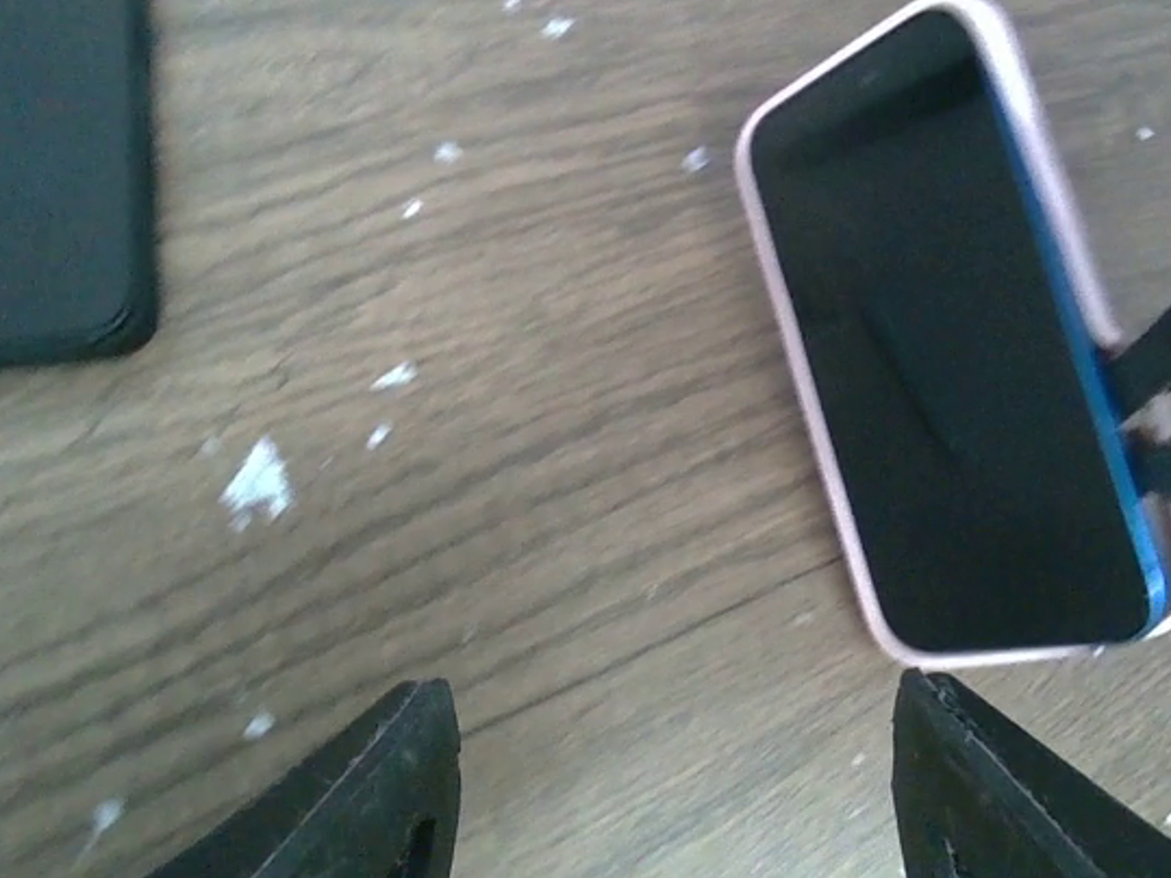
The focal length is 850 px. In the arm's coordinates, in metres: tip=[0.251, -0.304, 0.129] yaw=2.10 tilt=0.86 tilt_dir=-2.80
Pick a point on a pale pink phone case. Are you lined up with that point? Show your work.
Pale pink phone case: at (989, 24)
Where the gripper would land if lowered straight down: (575, 759)
Offset right in the image ≈ 0.074 m
Offset up in the image ≈ 0.142 m
Image right, in the arm's axes = (cos(yaw), sin(yaw)) = (cos(2.10), sin(2.10)) = (-0.505, 0.863)
Image up, in the arm's axes = (-sin(yaw), cos(yaw)) = (-0.863, -0.505)
Move = offset right × image right + offset up × image up = 0.074 × (-0.505, 0.863) + 0.142 × (-0.863, -0.505) = (-0.160, -0.008) m
Target = tip + move = (0.251, -0.304) + (-0.160, -0.008) = (0.091, -0.312) m
Length of the move = √((-0.160)² + (-0.008)²) = 0.160 m
Lined up (within 0.02 m)? 0.160 ≥ 0.02, so no
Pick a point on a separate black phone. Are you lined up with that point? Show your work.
Separate black phone: at (61, 172)
Where the gripper would land if lowered straight down: (575, 759)
Offset right in the image ≈ -0.139 m
Offset up in the image ≈ 0.142 m
Image right, in the arm's axes = (cos(yaw), sin(yaw)) = (cos(2.10), sin(2.10)) = (-0.505, 0.863)
Image up, in the arm's axes = (-sin(yaw), cos(yaw)) = (-0.863, -0.505)
Move = offset right × image right + offset up × image up = -0.139 × (-0.505, 0.863) + 0.142 × (-0.863, -0.505) = (-0.052, -0.192) m
Target = tip + move = (0.251, -0.304) + (-0.052, -0.192) = (0.199, -0.496) m
Length of the move = √((-0.052)² + (-0.192)²) = 0.199 m
Lined up (within 0.02 m)? 0.199 ≥ 0.02, so no
